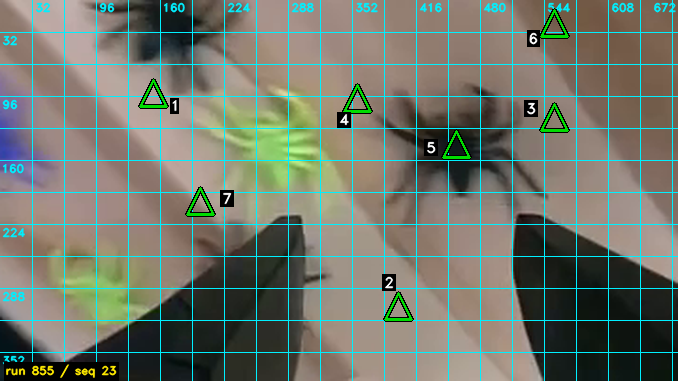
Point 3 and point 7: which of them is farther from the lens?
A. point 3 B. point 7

B

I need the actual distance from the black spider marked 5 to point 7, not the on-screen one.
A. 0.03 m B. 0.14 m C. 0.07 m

C

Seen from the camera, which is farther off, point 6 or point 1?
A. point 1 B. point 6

A

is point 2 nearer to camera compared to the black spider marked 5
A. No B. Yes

A

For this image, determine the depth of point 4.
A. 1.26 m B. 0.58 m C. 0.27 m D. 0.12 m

D

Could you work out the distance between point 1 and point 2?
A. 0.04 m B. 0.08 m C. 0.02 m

B

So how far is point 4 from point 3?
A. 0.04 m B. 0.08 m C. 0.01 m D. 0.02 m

A

